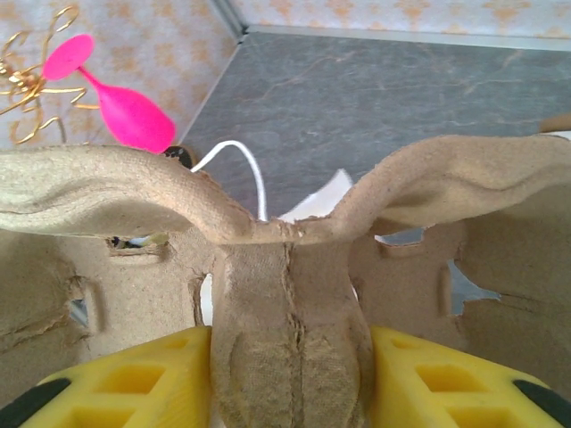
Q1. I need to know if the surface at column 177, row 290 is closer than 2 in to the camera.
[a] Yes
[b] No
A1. [b]

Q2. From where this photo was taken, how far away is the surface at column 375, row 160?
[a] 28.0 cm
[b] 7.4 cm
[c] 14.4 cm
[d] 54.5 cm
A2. [d]

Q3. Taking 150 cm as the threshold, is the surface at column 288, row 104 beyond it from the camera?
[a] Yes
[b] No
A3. [b]

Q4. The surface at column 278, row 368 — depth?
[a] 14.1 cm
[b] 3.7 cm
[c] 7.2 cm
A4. [c]

